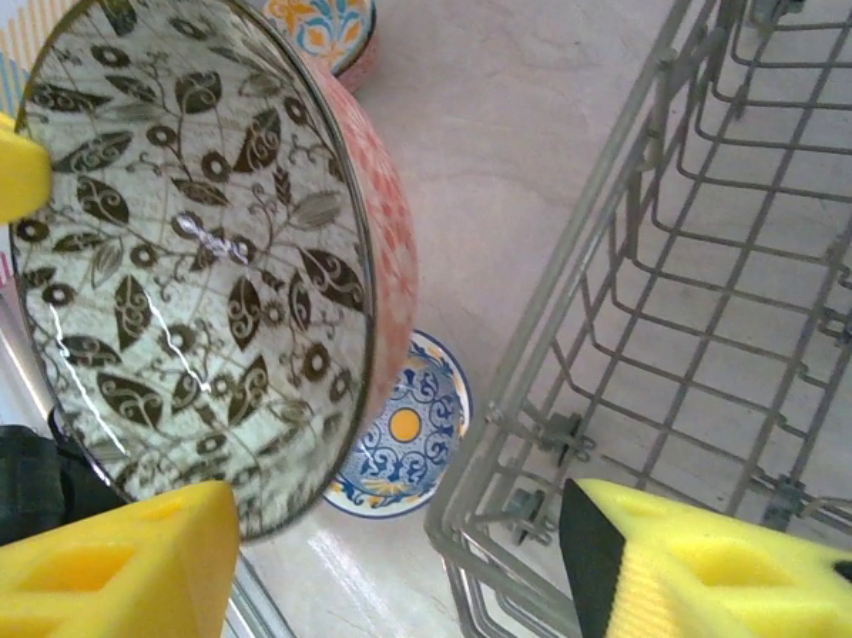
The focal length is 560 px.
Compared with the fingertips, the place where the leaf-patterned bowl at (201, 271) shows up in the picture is higher.
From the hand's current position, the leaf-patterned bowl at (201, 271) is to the left.
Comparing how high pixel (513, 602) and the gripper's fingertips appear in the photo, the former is lower.
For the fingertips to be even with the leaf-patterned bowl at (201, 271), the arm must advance 3.3 inches.
